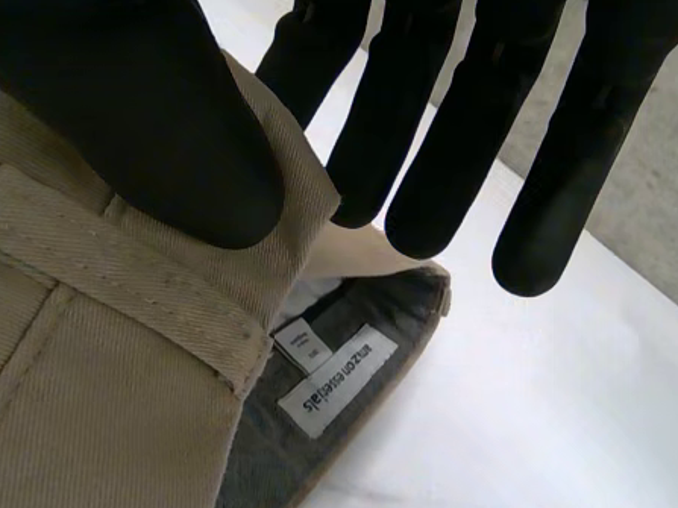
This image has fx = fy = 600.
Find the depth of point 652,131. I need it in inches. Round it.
22 inches or so.

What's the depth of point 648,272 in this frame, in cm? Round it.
Somewhere near 60 centimeters.

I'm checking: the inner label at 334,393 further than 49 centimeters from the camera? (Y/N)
N.

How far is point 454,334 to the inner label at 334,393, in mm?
Straight line: 104 millimeters.

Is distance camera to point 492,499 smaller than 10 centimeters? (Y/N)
N.

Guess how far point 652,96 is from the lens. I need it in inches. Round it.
Point 652,96 sits about 22 inches away.

